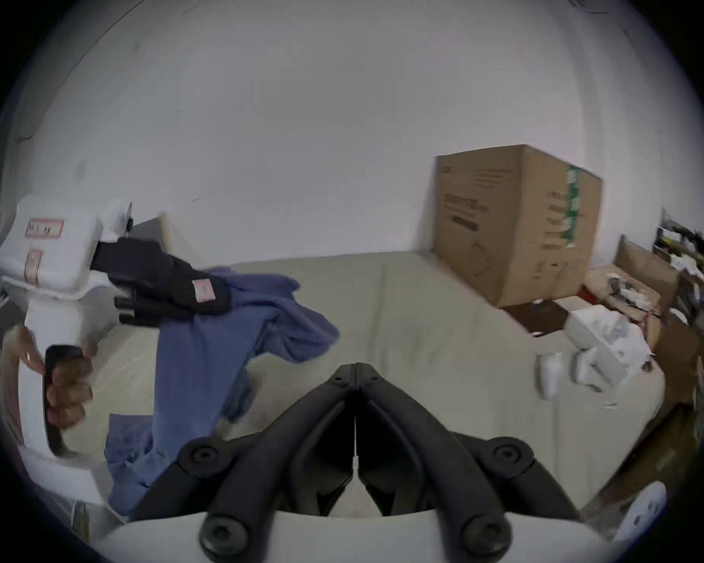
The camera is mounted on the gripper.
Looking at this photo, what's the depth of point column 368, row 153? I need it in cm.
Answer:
It's about 91.5 centimetres away.
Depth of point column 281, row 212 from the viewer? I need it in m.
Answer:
Roughly 1.007 metres.
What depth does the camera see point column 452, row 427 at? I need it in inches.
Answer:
Depth: 11.4 inches.
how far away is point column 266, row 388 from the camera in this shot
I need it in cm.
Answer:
The depth is 38.8 centimetres.
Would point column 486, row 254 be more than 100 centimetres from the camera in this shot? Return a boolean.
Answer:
False
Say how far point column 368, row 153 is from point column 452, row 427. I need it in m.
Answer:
They're about 1.061 metres apart.
